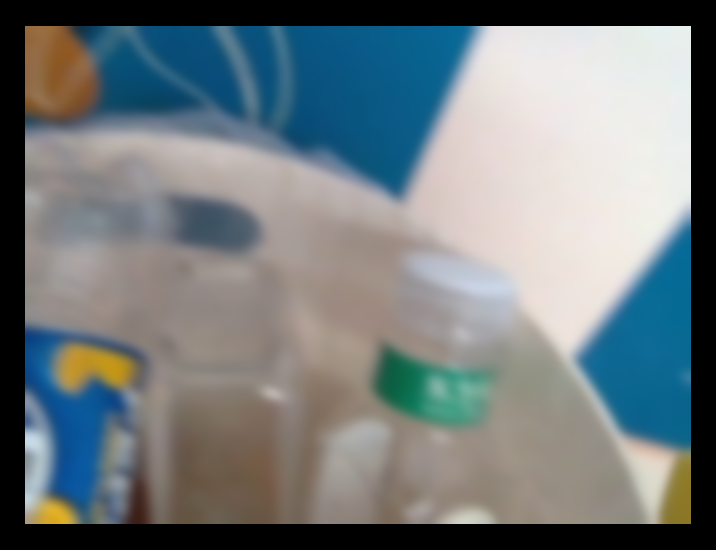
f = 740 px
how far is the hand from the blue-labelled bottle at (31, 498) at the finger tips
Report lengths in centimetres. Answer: roughly 12.4 cm
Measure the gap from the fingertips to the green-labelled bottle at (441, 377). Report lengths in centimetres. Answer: roughly 14.9 cm
